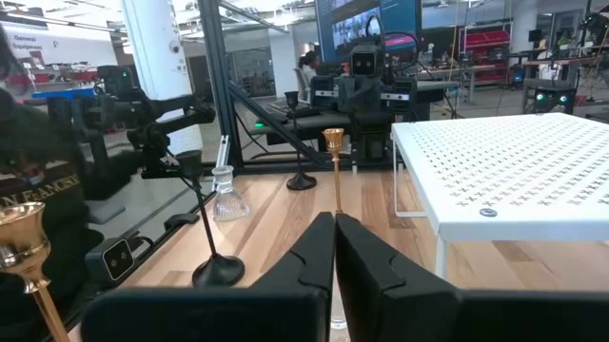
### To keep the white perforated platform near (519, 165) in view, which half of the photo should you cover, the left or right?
left

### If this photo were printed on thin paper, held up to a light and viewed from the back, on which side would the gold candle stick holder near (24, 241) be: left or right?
right

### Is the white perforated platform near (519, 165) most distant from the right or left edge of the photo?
left

